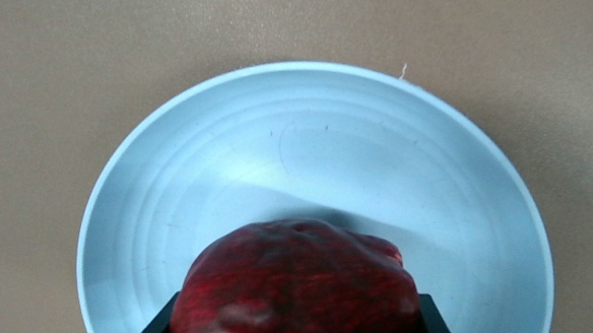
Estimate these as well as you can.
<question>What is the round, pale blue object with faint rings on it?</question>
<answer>It looks like a plate or a shallow dish.</answer>
<question>does the gripper's pointing line pass within 3.3 centimetres of the blue plate at (305, 155)
(Y/N)</question>
<answer>N</answer>
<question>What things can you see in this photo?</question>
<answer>A pale blue plate, a dark red lumpy object, dark gripper edges and a brown surface.</answer>
<question>Along the approach axis only, how far from the fingertips to the blue plate at (305, 155)?</question>
<answer>approximately 1.3 centimetres</answer>
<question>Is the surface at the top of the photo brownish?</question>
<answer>Yes, the surface there is a brownish colour.</answer>
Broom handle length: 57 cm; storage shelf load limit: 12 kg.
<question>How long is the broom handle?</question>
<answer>The broom handle is 57 cm long.</answer>
